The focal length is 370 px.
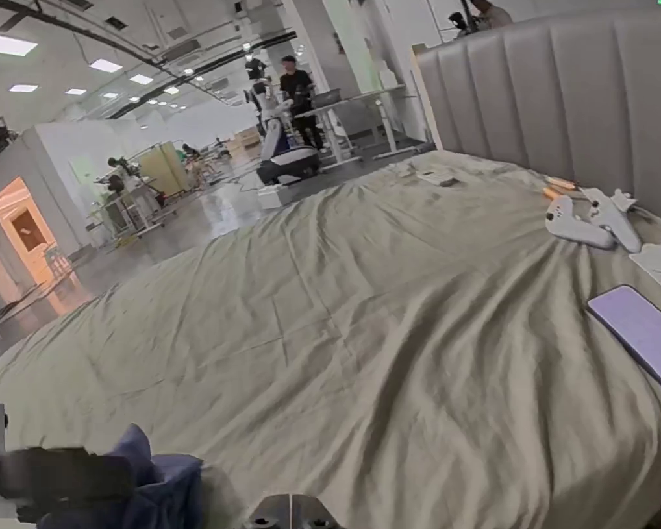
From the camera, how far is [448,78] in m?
0.98

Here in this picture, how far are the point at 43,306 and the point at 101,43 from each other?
17.399ft

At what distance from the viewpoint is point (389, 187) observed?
101.3cm

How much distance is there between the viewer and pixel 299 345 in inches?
19.06

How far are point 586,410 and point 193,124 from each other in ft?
25.87

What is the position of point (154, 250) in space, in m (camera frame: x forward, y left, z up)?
(4.075, 2.069, 0.234)

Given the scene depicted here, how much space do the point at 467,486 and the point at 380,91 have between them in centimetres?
393.5

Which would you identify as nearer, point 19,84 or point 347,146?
point 347,146

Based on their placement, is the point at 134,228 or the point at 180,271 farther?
the point at 134,228

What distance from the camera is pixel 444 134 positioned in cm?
116.1

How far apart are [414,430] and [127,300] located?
3.080 feet

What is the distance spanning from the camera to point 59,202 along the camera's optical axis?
5.90 metres

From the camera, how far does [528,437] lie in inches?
10.18

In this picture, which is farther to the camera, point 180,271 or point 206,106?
point 206,106

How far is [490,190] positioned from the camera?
2.529 ft

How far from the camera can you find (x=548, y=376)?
0.31 m

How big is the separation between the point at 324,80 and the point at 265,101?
72.73 inches

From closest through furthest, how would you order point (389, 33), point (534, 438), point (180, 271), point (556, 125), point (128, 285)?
1. point (534, 438)
2. point (556, 125)
3. point (180, 271)
4. point (128, 285)
5. point (389, 33)

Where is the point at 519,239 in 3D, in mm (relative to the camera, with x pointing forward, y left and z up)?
(553, -303, 51)

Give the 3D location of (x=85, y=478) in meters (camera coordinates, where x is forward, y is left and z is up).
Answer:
(0.204, 0.187, -0.156)

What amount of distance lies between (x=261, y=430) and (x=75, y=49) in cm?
866.2

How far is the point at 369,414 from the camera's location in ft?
1.11

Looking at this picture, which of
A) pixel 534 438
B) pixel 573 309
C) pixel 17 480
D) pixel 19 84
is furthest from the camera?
pixel 19 84
